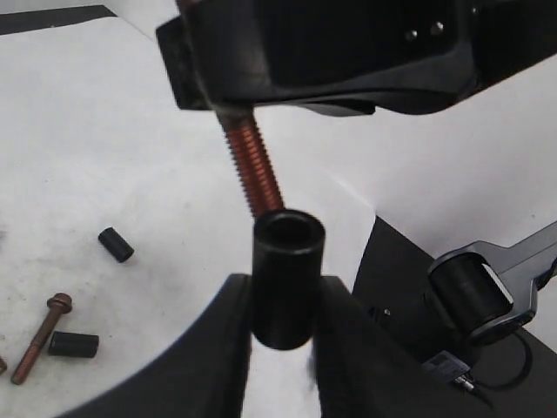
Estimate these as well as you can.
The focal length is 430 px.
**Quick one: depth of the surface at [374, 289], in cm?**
Around 61.2 cm.

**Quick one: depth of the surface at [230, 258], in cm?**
Around 50.9 cm.

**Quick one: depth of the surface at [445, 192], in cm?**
Around 71.3 cm.

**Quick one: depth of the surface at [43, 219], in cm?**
Around 41.7 cm.

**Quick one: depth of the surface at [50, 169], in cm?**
Around 46.4 cm.

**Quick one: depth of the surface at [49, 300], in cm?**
Around 35.6 cm.

